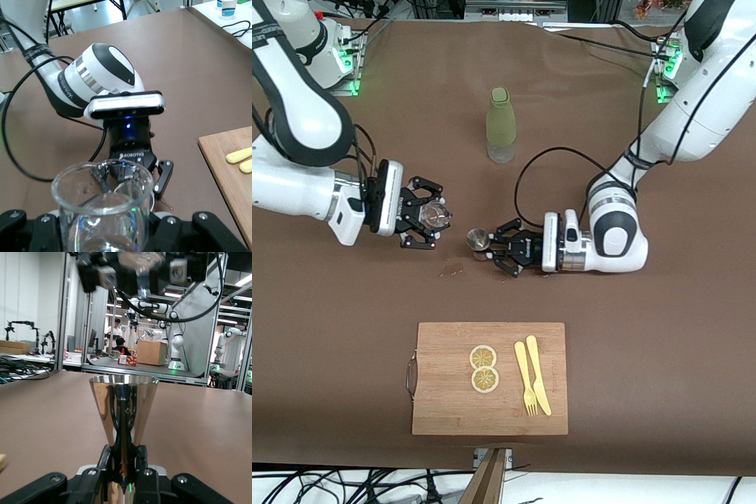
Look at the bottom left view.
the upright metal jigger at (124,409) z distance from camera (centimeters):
12
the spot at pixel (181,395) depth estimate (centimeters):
94
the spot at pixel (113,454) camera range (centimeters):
13
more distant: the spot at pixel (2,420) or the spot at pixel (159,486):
spot at pixel (2,420)
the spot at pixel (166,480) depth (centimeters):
12
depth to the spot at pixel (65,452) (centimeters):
34
